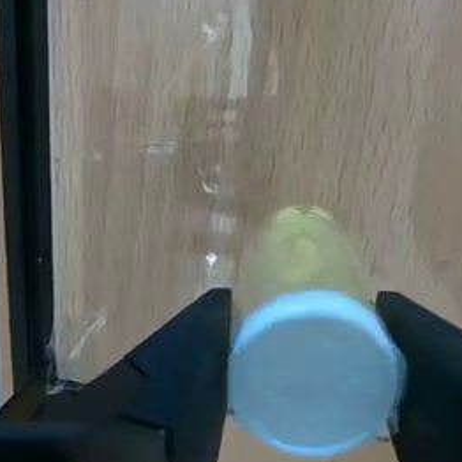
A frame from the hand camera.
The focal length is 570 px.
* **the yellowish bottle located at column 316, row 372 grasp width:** 1 in.
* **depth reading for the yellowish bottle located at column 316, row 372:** 3 in.
